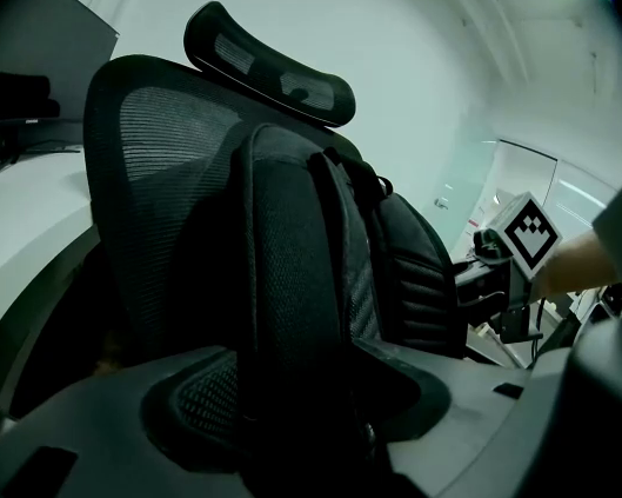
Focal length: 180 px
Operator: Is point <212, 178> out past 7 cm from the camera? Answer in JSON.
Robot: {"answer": true}
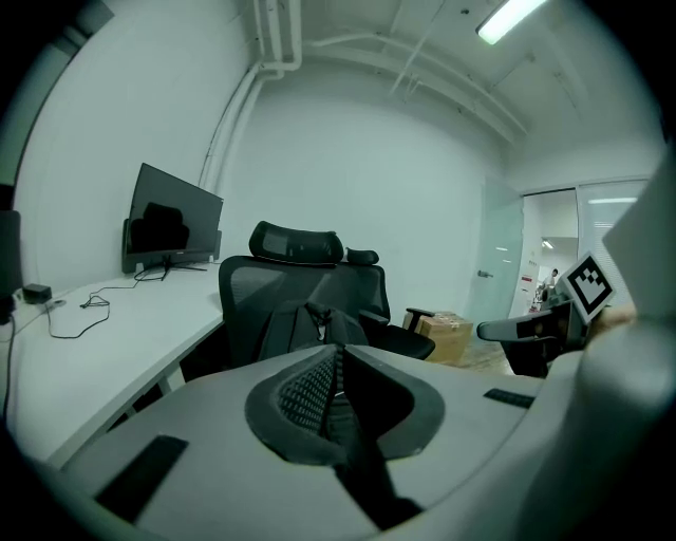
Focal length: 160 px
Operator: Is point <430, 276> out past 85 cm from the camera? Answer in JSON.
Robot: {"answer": true}
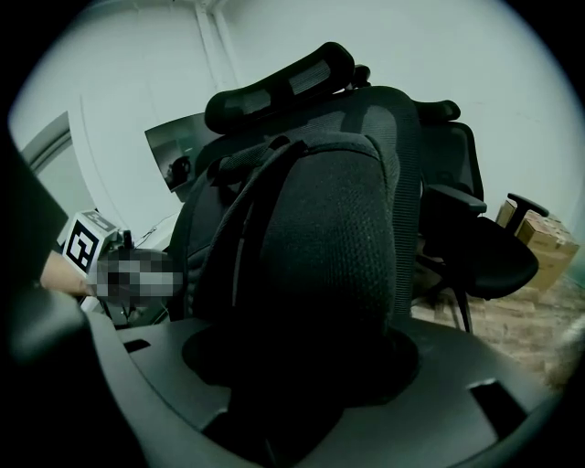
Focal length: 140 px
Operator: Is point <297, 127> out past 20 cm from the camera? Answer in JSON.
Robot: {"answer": true}
